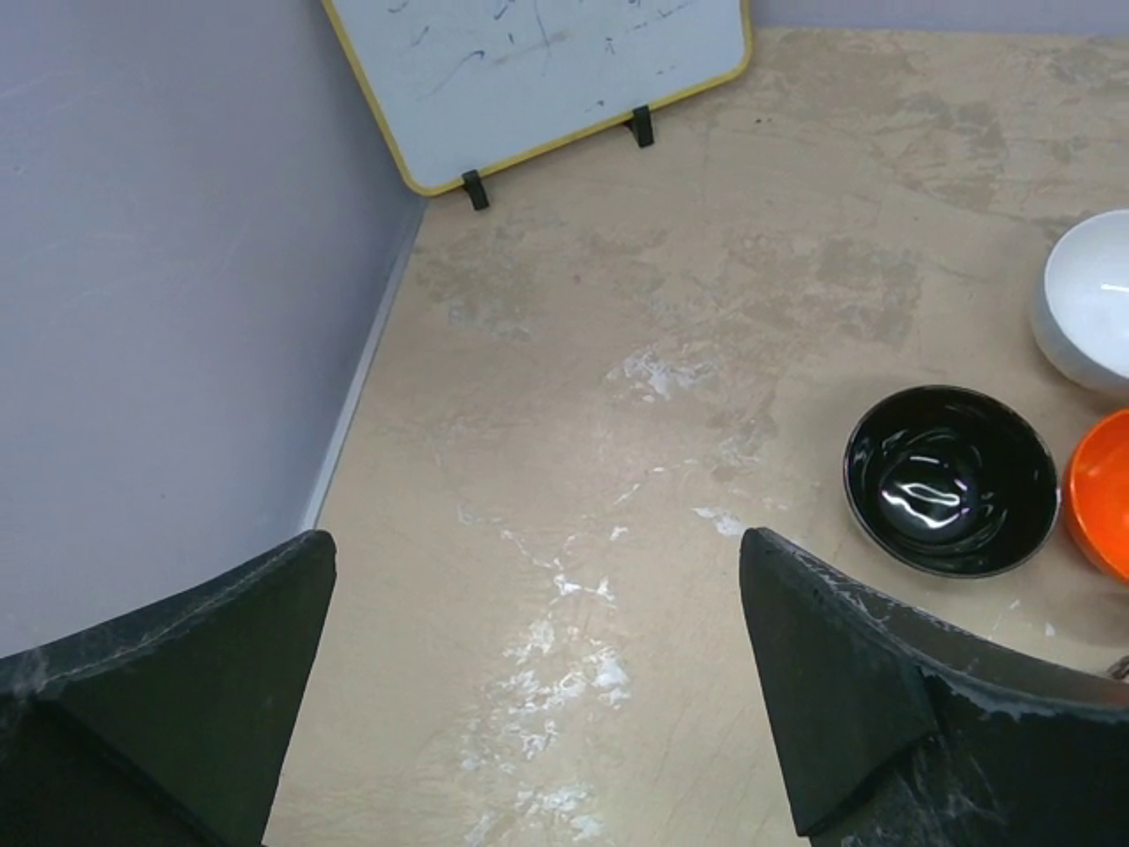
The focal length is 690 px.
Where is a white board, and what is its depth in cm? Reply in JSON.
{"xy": [480, 87], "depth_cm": 51.9}
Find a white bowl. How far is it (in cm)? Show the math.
Position in the image: (1080, 318)
Edges: (1080, 224), (1080, 383)
Apparent span = 383 - 224 = 159 px
True span ~ 9.8 cm
Distance from the camera = focal length * true span / apparent span = 690 * 9.8 / 159 = 42.5 cm
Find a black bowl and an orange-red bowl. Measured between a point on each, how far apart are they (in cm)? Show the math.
Black bowl: pixel (949, 477), depth ~ 41.5 cm
Orange-red bowl: pixel (1099, 466), depth ~ 39.1 cm
Difference across the image ~ 7.4 cm
Depth difference = 41.5 - 39.1 = 2.4 cm
Straight-line distance = sqrt(difference across the image**2 + depth difference**2) = sqrt(7.4**2 + 2.4**2) = 7.8 cm
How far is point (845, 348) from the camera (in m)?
0.478
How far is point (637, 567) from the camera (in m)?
0.449
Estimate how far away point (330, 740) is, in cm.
44.2
